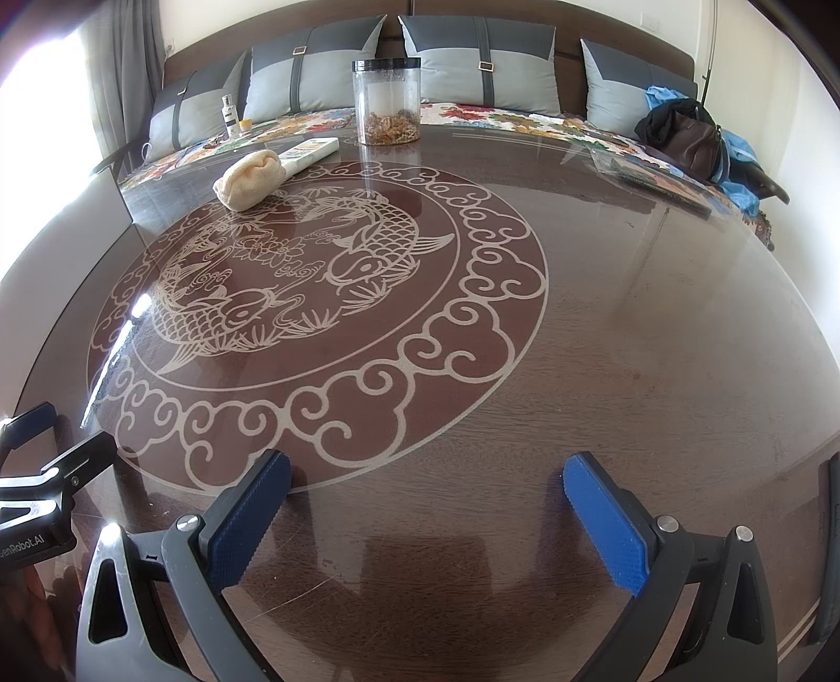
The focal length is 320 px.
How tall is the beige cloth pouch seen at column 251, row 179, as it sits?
4.9 centimeters
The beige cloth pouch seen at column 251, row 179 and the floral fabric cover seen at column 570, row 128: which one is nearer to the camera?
The beige cloth pouch
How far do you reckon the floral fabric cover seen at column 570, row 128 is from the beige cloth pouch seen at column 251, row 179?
99.5 centimeters
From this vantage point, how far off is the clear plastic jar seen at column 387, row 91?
28.3 centimeters
